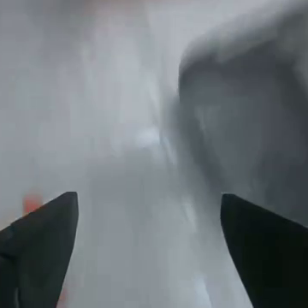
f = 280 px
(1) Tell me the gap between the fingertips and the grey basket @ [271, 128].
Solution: 211 mm
